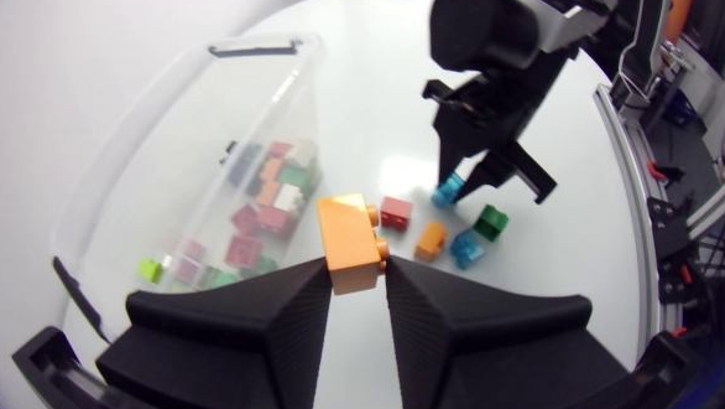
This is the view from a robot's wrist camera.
Q: Estimate, in the real 3D scene, the distance from the surface at (557, 98) to the surface at (547, 229). Report lengths in centimetres. Use a full sentence.
A: The actual distance between the surface at (557, 98) and the surface at (547, 229) is close to 28.9 cm.
Q: Quick one: depth of the surface at (506, 172)? Report lengths in centimetres. Use a full sentence.
A: From the lens, the surface at (506, 172) is about 22.5 cm away.
Q: Which object has the greater depth, the surface at (552, 215) or the surface at (253, 10)? Use a full sentence.
A: Measured from the camera, the farther of the surface at (552, 215) and the surface at (253, 10) is the surface at (253, 10).
Q: What distance is the surface at (125, 258) from the camera at? Report lengths in centimetres. Use a full sentence.
A: The depth of the surface at (125, 258) is 21.8 cm.
Q: Give me the range from the camera to the surface at (510, 275). Report lengths in centimetres. Use a full sentence.
A: The surface at (510, 275) lies at roughly 27.1 cm from the camera.
Q: Give me the range from the camera to the surface at (557, 98). Report lengths in centimetres. Use a full sentence.
A: Relative to the camera, the surface at (557, 98) sits at a depth of 40.5 cm.
Q: Looking at this photo, what's the depth of the surface at (547, 229)? Report lengths in centimetres. Use a full sentence.
A: The surface at (547, 229) has a depth from the camera of 29.1 cm.
